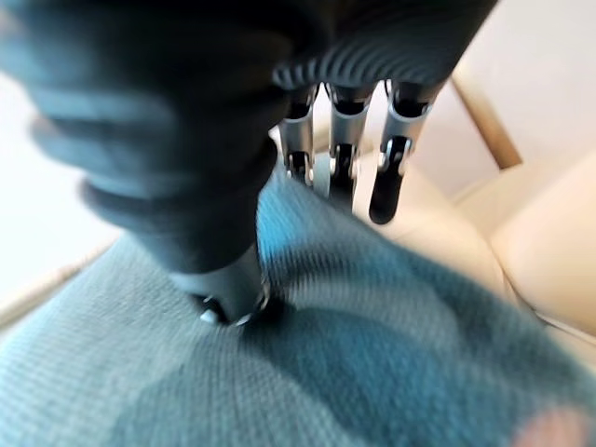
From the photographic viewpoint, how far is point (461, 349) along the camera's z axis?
0.103 metres

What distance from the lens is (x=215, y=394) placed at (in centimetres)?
9.8

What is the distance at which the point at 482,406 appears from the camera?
0.091 meters

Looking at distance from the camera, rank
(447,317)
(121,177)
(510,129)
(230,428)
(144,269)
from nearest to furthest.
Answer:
(121,177), (230,428), (447,317), (144,269), (510,129)

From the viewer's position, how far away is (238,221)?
0.242ft

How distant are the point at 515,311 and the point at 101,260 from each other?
0.187m

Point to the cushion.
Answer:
[326,354]

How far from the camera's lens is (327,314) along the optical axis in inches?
4.67

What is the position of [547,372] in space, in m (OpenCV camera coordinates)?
(0.091, 0.047, 0.101)

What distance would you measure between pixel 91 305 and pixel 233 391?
76 millimetres

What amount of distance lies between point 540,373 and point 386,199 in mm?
103

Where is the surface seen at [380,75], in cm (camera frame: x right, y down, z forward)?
(2.3, -3.9, 7.1)

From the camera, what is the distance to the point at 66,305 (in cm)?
12.9

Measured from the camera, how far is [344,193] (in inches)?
7.19

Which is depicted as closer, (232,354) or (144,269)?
(232,354)

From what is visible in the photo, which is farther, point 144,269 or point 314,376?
point 144,269

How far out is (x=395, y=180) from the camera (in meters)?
0.164

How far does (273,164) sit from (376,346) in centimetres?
7.6
